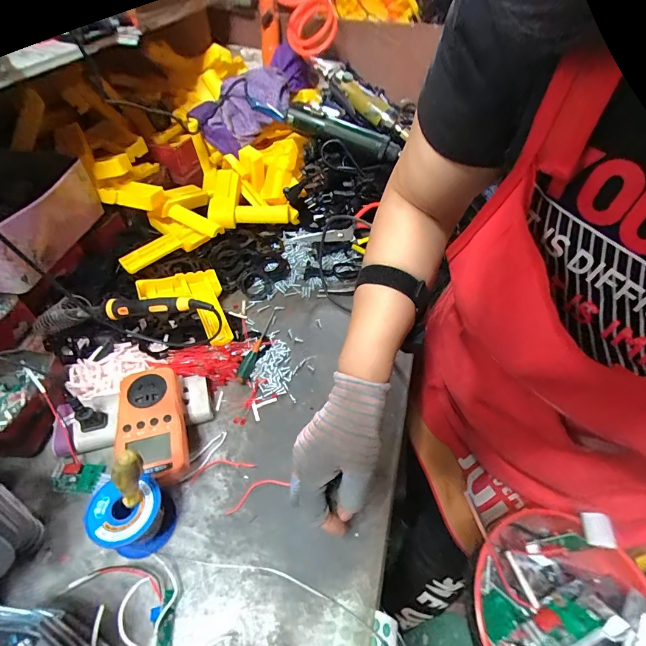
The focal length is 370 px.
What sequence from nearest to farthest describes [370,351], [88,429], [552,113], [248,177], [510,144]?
[552,113]
[510,144]
[370,351]
[88,429]
[248,177]

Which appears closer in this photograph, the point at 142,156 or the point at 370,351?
the point at 370,351

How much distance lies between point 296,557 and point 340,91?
28.28 inches

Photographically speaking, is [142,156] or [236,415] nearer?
[236,415]

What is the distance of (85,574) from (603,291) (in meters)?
0.487

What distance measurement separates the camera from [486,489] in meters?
0.508

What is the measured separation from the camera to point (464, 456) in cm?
56.7

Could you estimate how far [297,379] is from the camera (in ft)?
1.642

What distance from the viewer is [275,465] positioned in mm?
428

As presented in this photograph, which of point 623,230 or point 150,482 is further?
point 150,482

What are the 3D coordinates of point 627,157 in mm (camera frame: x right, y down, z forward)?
(150, -82, 181)

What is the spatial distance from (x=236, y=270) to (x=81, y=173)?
0.254 metres

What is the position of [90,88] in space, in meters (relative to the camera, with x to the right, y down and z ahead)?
(-0.340, -0.343, 0.537)

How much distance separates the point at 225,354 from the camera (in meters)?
0.494

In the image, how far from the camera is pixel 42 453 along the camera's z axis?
0.413 m

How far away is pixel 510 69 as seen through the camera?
213 millimetres

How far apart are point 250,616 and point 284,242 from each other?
1.784 feet

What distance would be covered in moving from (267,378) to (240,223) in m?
0.318

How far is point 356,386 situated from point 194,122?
60.7 cm

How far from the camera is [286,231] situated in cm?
70.0

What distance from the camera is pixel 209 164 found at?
0.723 metres

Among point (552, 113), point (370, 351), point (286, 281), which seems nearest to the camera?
point (552, 113)

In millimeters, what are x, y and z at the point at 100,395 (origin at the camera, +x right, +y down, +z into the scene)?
(-270, 88, 446)
